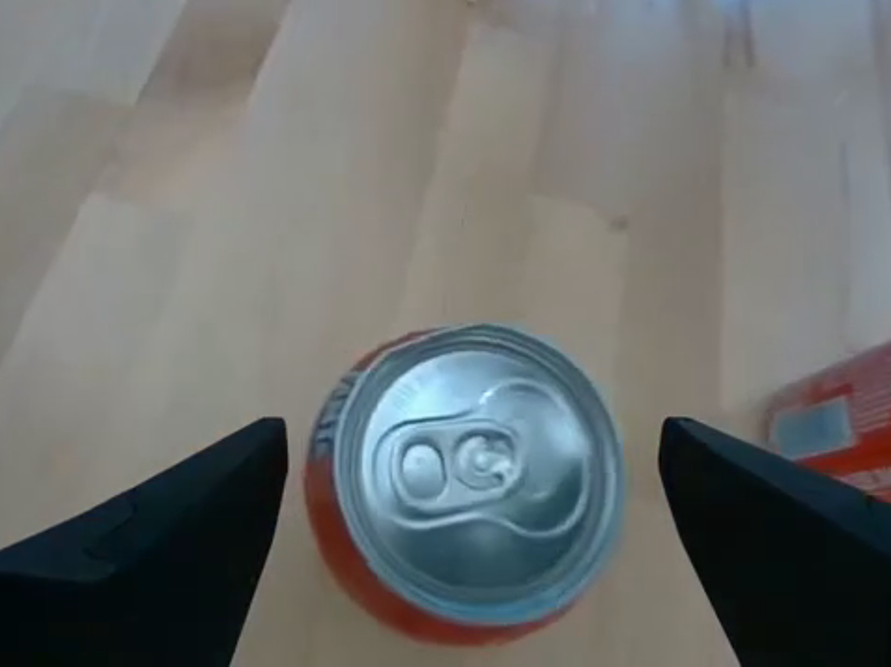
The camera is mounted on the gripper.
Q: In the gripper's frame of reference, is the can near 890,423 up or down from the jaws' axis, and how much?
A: 3.4 centimetres down.
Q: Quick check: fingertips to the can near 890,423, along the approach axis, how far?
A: 7.2 centimetres.
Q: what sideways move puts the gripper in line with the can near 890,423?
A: 14.0 centimetres right.
